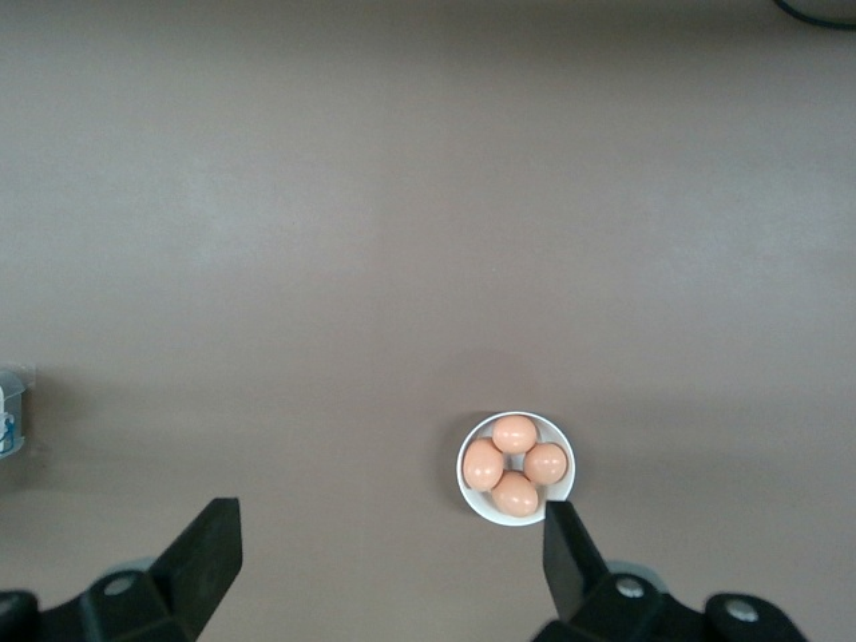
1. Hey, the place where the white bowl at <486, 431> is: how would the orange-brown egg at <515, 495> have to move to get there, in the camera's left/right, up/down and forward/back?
2.3 cm to the left, then 5.2 cm up, then 5.4 cm forward
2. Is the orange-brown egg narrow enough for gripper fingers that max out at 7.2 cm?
yes
